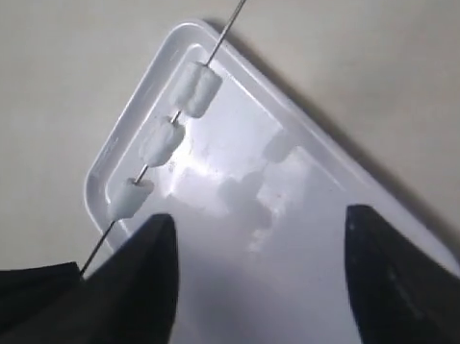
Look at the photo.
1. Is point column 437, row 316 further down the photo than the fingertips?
Yes
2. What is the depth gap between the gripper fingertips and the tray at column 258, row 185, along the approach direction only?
Approximately 0.168m
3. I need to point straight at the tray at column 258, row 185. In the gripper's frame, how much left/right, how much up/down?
Right by 0.002m / down by 0.073m
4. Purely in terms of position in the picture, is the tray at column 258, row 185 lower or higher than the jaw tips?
Higher
